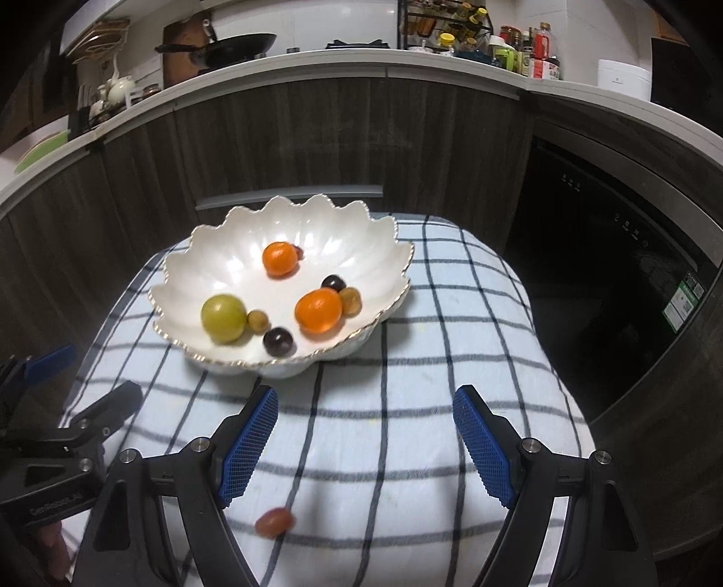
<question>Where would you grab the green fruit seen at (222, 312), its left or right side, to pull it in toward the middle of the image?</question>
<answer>right</answer>
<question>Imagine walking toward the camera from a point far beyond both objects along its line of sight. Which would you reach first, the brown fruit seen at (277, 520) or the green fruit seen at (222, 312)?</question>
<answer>the green fruit</answer>
